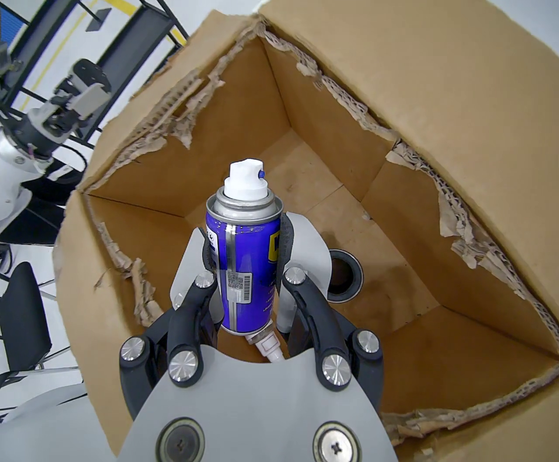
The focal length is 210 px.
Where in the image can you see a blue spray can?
[244, 253]

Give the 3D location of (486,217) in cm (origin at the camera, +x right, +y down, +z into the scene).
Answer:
(11.4, -0.4, 9.9)

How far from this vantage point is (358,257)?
258 millimetres

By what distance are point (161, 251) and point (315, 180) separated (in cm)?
21.4

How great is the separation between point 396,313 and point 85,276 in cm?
32.5

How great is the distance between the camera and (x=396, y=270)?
24.3cm

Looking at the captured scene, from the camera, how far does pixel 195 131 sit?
216 mm

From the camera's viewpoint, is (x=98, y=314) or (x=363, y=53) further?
(x=98, y=314)

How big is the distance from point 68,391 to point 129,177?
397 millimetres

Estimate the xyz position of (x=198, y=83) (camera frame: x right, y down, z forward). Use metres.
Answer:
(-0.058, -0.120, 0.175)

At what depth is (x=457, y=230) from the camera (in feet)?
0.36

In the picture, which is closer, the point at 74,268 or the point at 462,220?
the point at 462,220

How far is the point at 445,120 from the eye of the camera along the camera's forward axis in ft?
0.37

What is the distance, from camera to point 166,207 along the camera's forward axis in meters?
0.29

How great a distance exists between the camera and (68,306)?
0.648 feet

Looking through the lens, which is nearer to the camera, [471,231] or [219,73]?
[471,231]

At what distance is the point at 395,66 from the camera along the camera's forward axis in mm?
124

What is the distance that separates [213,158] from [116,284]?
0.562ft

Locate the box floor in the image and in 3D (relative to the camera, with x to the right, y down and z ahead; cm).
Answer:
[305,184], at (5.4, -5.6, 29.2)
